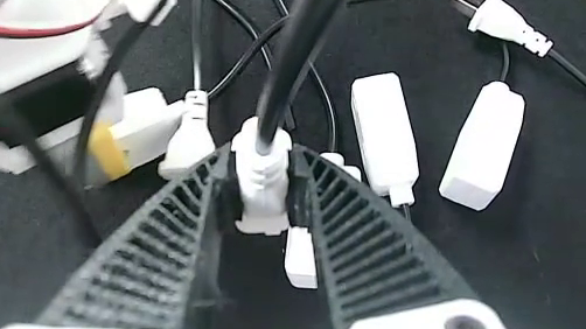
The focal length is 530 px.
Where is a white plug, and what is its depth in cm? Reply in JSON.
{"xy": [475, 174], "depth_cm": 21.3}
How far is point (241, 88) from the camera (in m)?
0.27
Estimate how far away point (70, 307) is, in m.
0.08
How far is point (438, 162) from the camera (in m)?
0.24
